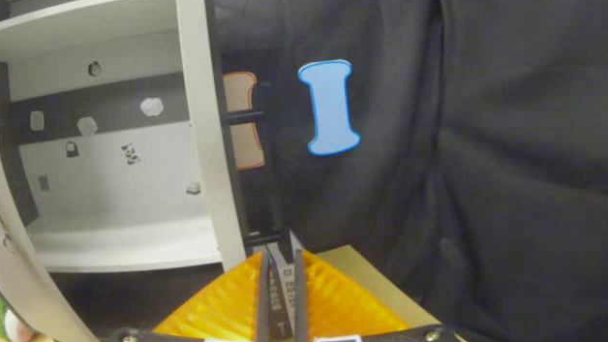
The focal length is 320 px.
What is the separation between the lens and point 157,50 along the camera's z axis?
58.9 centimetres

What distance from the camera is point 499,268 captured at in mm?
797

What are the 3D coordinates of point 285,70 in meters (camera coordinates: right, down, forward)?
(-0.050, -0.315, 0.814)

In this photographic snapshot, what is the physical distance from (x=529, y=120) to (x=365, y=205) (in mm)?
566

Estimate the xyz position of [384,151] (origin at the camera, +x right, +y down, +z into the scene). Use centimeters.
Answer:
(24.2, -6.0, 90.2)

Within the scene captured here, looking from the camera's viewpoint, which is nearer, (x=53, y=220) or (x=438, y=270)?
(x=53, y=220)

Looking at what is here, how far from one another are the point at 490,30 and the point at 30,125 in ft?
3.865

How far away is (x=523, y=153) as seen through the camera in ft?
2.076

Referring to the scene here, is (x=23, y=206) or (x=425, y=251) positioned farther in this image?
(x=425, y=251)

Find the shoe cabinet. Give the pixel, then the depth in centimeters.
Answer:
[92, 13], 34.0 centimeters

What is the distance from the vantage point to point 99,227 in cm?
58.7

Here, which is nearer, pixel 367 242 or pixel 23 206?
pixel 23 206

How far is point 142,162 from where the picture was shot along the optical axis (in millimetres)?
662

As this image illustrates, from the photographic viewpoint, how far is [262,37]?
0.770m

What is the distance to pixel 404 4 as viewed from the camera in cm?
74.3

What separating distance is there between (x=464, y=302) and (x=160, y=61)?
1.372m

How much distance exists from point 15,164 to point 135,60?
42.1 centimetres

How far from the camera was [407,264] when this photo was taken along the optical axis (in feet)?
3.727
